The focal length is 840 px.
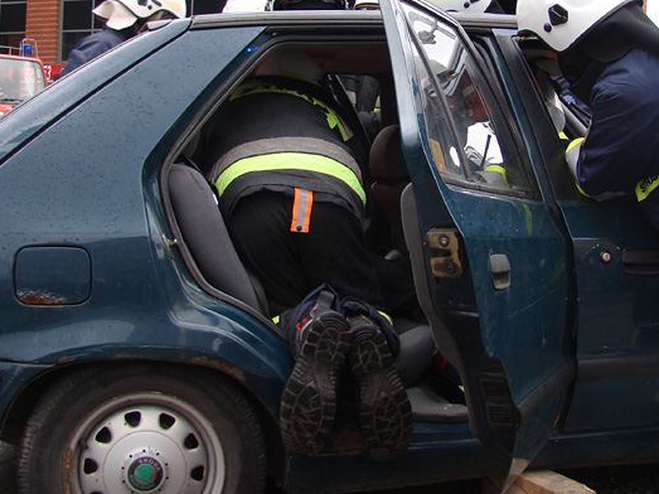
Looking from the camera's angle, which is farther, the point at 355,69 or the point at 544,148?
the point at 355,69

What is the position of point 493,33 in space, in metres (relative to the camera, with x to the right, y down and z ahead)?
(0.54, -0.70, 2.73)

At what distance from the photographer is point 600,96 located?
7.98 feet

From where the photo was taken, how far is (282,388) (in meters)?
2.41

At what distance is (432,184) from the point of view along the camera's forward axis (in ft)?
6.60

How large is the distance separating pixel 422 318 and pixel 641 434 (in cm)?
85

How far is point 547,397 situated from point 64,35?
18155 mm

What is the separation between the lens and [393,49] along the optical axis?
2.08 metres

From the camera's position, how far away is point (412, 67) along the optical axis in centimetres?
214

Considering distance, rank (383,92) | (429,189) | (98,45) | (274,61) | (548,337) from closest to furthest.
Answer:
1. (429,189)
2. (548,337)
3. (274,61)
4. (383,92)
5. (98,45)

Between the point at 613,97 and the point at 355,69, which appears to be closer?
the point at 613,97

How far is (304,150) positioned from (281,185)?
157mm

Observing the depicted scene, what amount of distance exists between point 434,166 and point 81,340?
107cm

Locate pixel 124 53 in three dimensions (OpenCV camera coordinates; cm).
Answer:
(-61, -58, 256)

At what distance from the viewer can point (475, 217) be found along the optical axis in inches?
83.9

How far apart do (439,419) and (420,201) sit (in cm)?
78

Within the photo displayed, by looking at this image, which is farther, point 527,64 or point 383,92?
point 383,92

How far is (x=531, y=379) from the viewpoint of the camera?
2.25 meters

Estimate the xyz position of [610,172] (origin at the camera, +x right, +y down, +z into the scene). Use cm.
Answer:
(82, -22, 240)

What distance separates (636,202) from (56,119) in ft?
5.81

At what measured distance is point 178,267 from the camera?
245cm

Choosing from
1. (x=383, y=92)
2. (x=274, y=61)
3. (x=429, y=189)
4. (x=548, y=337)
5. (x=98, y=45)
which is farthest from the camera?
(x=98, y=45)

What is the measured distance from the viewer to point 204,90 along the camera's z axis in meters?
2.52
